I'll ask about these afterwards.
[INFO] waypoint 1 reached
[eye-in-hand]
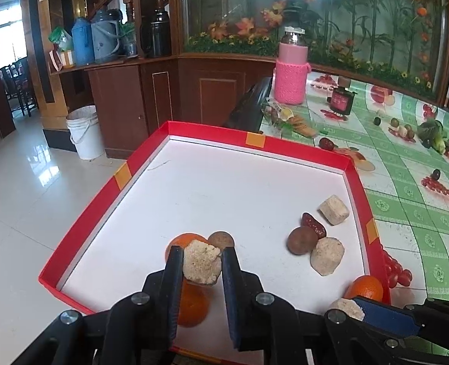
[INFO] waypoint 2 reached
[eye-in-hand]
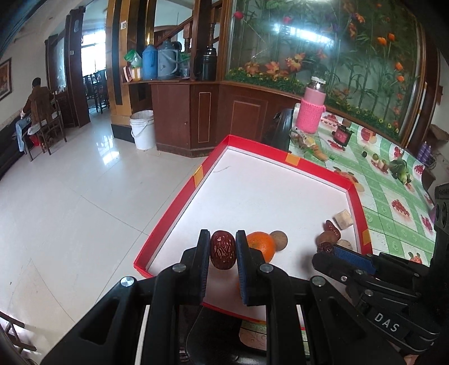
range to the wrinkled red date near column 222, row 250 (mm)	112
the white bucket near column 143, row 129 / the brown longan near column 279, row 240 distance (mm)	1764
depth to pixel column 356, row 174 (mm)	344
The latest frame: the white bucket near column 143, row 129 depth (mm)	1554
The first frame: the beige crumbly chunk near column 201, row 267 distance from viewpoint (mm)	112
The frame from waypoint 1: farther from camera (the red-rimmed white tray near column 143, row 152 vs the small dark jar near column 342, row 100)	small dark jar
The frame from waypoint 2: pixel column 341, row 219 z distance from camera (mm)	206
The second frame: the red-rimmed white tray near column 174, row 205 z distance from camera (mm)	175
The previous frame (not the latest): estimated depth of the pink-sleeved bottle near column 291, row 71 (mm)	480
